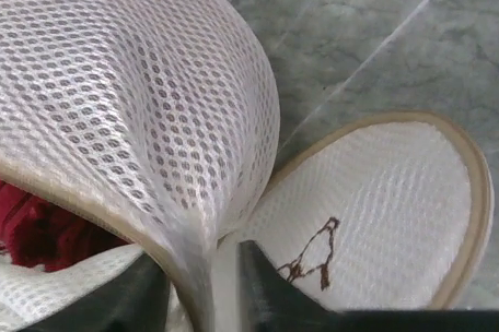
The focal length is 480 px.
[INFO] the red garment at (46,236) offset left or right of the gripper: Left by 7.2cm.
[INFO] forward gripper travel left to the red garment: 3.5cm.
